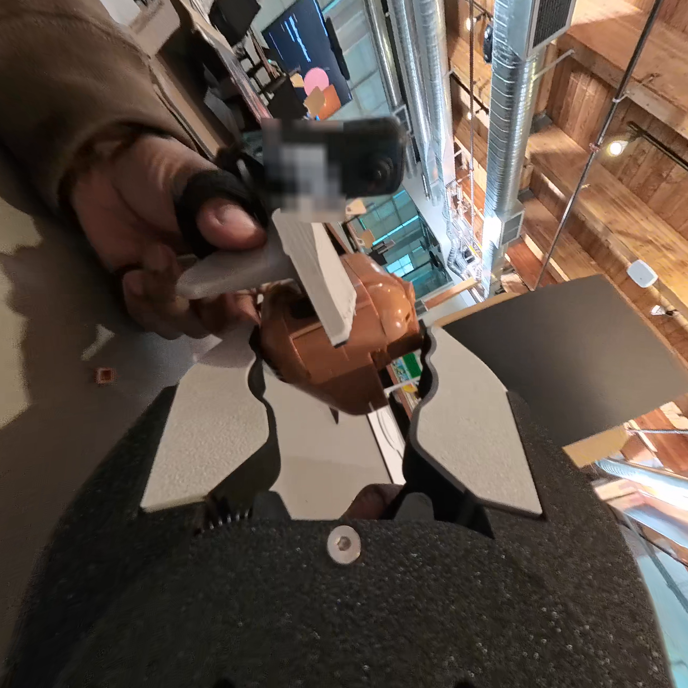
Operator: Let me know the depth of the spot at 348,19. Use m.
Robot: 4.689 m
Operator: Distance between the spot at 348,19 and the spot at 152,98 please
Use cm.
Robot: 683.9 cm
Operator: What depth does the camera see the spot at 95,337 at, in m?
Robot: 0.152 m
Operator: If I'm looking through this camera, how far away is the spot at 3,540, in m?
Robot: 0.095 m
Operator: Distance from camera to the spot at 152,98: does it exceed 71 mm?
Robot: Yes
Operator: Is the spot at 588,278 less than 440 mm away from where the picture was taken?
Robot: No
